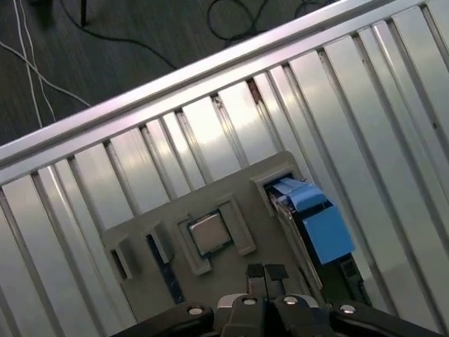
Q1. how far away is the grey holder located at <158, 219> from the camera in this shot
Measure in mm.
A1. Approximately 322 millimeters

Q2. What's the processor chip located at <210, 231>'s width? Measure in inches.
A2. Approximately 1.3 inches

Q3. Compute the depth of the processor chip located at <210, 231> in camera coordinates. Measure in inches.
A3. Approximately 12.4 inches

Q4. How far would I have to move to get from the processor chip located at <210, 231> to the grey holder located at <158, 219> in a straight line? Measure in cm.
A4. Approximately 5.3 centimeters

